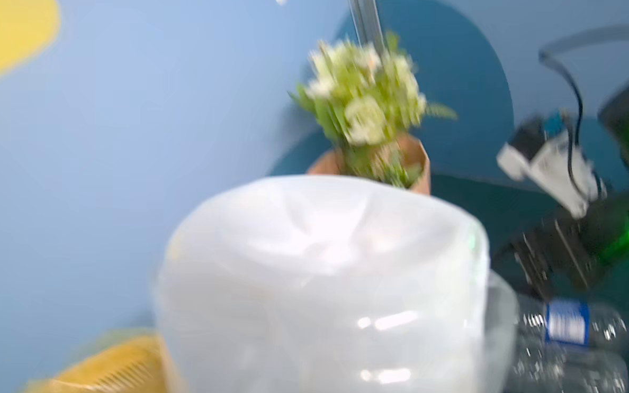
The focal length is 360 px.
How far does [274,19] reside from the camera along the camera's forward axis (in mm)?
573

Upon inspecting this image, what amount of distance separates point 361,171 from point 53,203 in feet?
1.293

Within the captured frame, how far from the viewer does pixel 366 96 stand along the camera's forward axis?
0.473 m

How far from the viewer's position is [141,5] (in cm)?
44.0

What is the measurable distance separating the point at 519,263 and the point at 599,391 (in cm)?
20.5

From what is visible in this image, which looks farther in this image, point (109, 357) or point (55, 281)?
point (55, 281)

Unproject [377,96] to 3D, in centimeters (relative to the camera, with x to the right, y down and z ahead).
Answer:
(8.1, -11.8, 47.8)

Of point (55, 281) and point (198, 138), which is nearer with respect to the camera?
point (55, 281)

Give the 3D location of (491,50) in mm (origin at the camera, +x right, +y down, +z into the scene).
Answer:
(292, -222, 620)

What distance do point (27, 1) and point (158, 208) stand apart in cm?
24.8

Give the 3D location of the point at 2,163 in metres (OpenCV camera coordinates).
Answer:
(-0.331, -0.032, 0.376)

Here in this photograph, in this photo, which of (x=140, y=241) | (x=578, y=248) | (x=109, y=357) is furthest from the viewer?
(x=140, y=241)

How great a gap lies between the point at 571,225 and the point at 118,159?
50.0 cm

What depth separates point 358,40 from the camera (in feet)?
2.356

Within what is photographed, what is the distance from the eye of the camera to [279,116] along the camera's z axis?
24.37 inches

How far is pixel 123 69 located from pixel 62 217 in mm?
182

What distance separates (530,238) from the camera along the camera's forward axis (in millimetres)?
324

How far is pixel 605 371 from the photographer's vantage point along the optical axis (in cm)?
39.8

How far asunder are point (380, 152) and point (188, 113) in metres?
0.273

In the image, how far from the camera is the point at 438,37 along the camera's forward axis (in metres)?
0.656

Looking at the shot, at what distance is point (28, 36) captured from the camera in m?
0.374

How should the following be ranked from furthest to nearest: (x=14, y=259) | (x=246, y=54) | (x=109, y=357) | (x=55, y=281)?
(x=246, y=54)
(x=55, y=281)
(x=14, y=259)
(x=109, y=357)

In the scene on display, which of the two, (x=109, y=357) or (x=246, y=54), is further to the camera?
(x=246, y=54)
